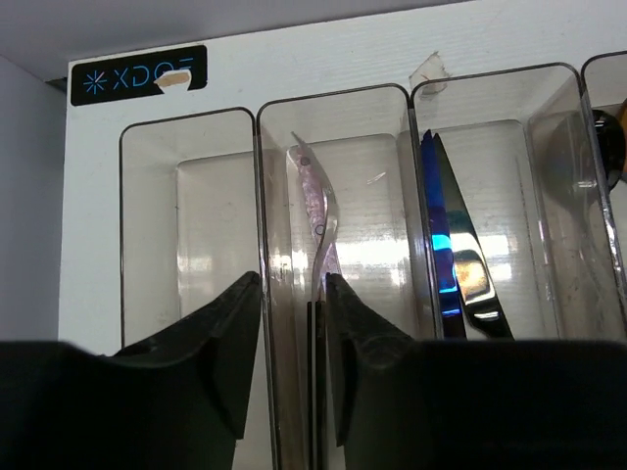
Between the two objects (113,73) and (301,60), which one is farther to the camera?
(113,73)

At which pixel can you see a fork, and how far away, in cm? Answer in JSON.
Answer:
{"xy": [318, 219], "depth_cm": 24.3}

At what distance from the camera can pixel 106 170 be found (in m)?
0.279

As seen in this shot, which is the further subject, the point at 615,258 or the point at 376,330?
the point at 615,258

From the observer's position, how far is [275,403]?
184 millimetres

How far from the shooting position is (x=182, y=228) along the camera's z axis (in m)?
0.262

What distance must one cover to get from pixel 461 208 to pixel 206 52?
8.20 inches

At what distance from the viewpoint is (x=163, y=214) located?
0.833ft

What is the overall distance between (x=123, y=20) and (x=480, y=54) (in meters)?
0.237

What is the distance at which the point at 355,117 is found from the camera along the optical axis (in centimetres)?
22.1

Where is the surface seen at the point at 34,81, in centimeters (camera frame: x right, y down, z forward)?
(-22.1, -12.8, 31.0)

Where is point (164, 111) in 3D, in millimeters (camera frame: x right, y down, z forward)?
(-103, -92, 277)

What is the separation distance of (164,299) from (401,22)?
0.241 metres

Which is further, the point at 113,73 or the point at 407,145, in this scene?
the point at 113,73

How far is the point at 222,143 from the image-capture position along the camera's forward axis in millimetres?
245

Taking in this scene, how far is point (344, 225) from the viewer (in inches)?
9.65

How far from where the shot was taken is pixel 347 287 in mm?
124

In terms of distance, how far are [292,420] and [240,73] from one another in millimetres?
231
